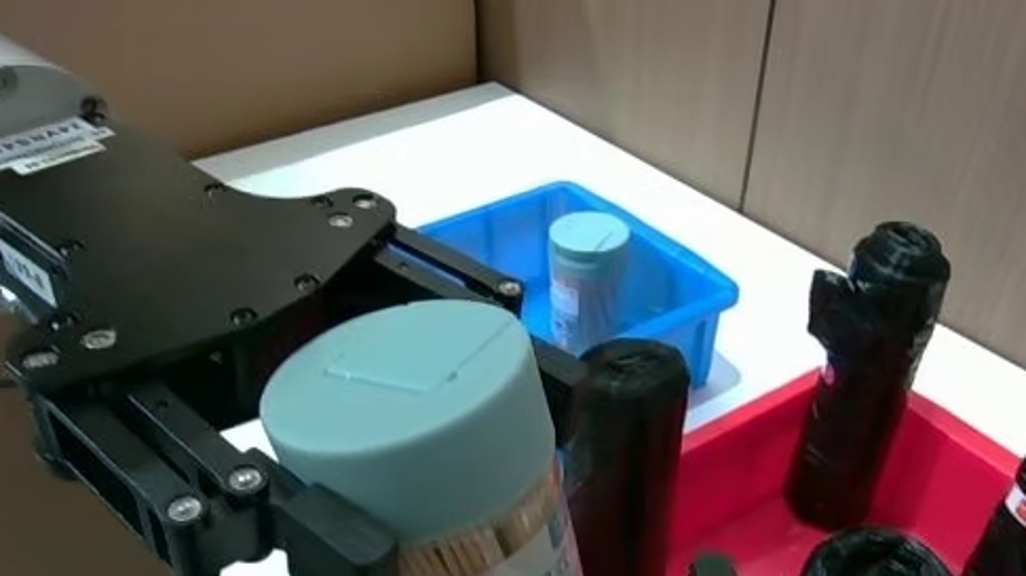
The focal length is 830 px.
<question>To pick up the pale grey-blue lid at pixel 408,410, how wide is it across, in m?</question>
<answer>I'd say 0.044 meters.</answer>
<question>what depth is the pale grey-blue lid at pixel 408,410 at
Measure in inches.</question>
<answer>About 5.1 inches from the camera.</answer>
